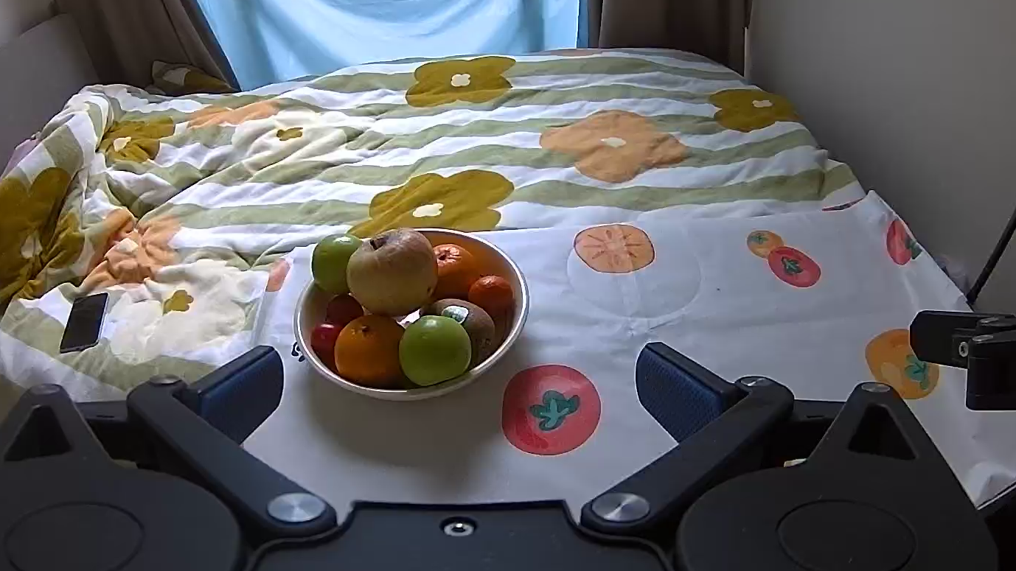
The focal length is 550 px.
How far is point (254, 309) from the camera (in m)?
0.76
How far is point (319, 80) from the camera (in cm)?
140.7
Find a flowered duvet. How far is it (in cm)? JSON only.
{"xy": [469, 149], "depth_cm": 108.0}
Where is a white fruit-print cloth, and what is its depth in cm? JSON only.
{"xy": [675, 297], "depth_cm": 47.7}
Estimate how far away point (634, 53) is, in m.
1.41
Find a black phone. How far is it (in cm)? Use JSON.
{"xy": [84, 320], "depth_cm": 76.2}
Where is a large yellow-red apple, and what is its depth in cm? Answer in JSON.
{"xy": [391, 271], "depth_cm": 40.7}
